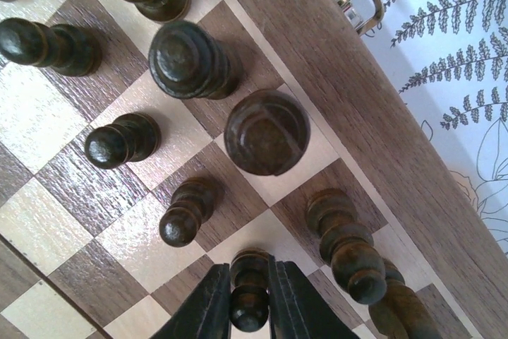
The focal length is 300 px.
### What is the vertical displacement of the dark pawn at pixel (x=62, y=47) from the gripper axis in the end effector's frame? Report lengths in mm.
up by 67 millimeters

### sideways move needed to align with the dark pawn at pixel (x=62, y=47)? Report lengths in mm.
left by 53 millimeters

